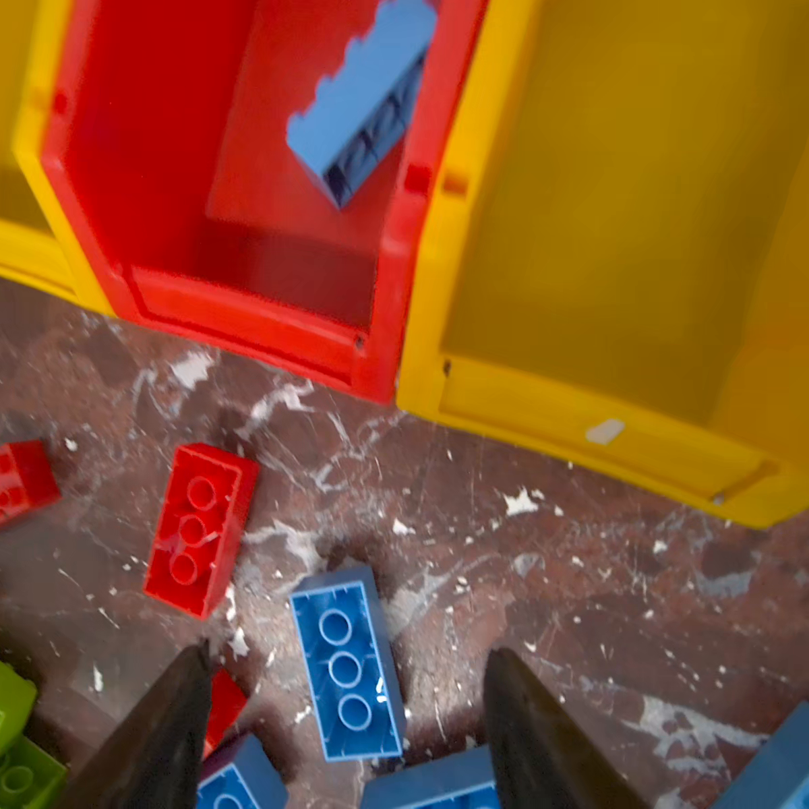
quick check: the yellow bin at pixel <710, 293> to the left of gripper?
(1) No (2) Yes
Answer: (1)
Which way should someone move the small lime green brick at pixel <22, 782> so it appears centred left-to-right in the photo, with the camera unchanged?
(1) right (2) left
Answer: (1)
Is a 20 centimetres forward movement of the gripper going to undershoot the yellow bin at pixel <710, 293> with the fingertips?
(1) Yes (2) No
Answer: (2)
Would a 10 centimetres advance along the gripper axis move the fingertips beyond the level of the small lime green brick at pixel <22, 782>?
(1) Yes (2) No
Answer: (1)
